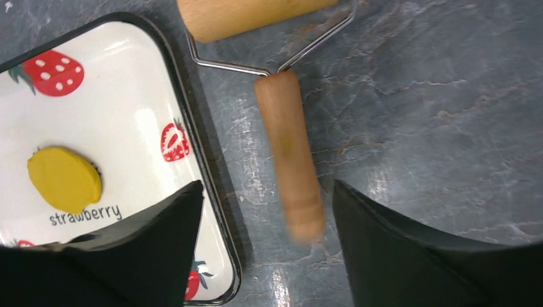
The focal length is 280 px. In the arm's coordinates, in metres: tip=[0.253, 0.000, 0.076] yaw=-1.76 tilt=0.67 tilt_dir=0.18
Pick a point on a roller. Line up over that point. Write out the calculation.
Roller: at (218, 19)
Spot straight below the gripper: (285, 164)
Gap right in the picture ≈ -0.039 m
Gap up in the picture ≈ 0.090 m
Picture right, in the arm's axes = (cos(yaw), sin(yaw)) = (cos(-1.76), sin(-1.76)) = (-0.188, -0.982)
Picture up, in the arm's axes = (-sin(yaw), cos(yaw)) = (0.982, -0.188)
Move = gap right * picture right + gap up * picture up = -0.039 * (-0.188, -0.982) + 0.090 * (0.982, -0.188) = (0.096, 0.021) m
Target = tip + move = (0.253, 0.000) + (0.096, 0.021) = (0.349, 0.021) m
Distance to move = sqrt(0.096^2 + 0.021^2) = 0.098 m
Lined up already (within 0.02 m)? 0.098 >= 0.02, so no
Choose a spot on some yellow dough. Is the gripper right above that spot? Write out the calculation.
Yellow dough: at (64, 177)
Spot straight below the gripper: (285, 164)
Gap right in the picture ≈ -0.236 m
Gap up in the picture ≈ -0.039 m
Picture right, in the arm's axes = (cos(yaw), sin(yaw)) = (cos(-1.76), sin(-1.76)) = (-0.188, -0.982)
Picture up, in the arm's axes = (-sin(yaw), cos(yaw)) = (0.982, -0.188)
Move = gap right * picture right + gap up * picture up = -0.236 * (-0.188, -0.982) + (-0.039) * (0.982, -0.188) = (0.006, 0.239) m
Target = tip + move = (0.253, 0.000) + (0.006, 0.239) = (0.259, 0.239) m
Distance to move = sqrt(0.006^2 + 0.239^2) = 0.239 m
Lined up (within 0.02 m)? 0.239 >= 0.02, so no
